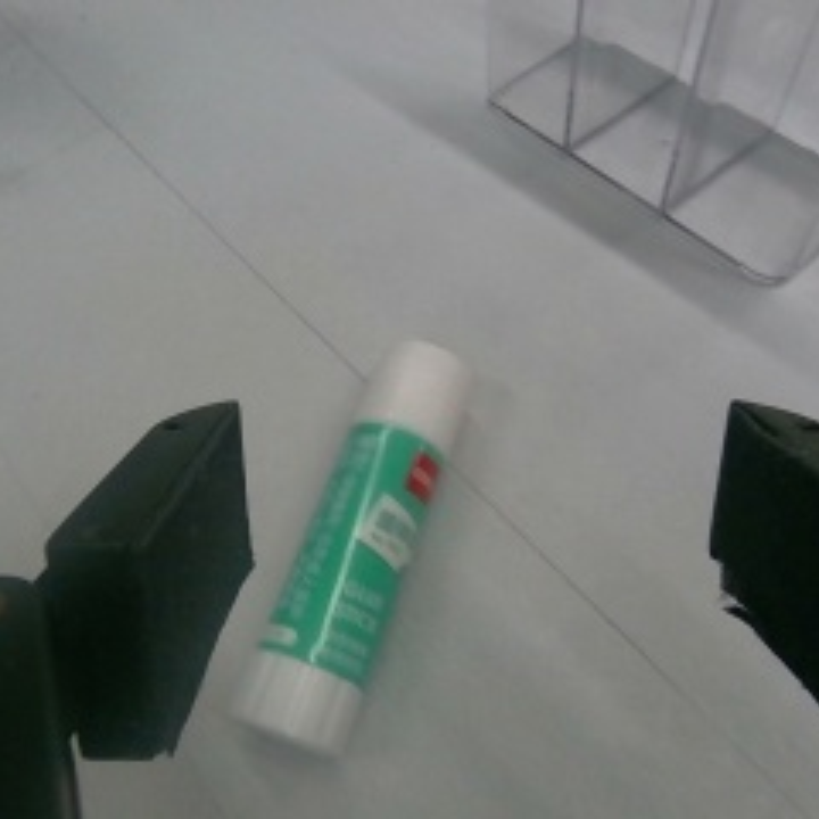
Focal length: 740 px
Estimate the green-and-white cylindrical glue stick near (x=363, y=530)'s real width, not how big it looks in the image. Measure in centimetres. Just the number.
2.4
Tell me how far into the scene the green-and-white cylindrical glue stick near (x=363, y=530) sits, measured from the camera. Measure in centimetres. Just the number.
16.3
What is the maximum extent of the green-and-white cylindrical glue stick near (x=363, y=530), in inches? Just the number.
3.8
